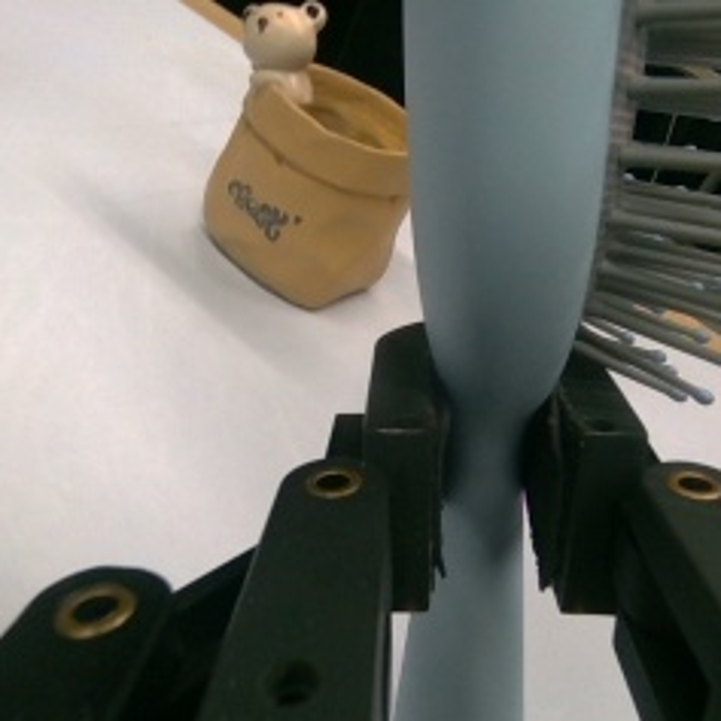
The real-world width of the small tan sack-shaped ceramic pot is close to seven centimetres.
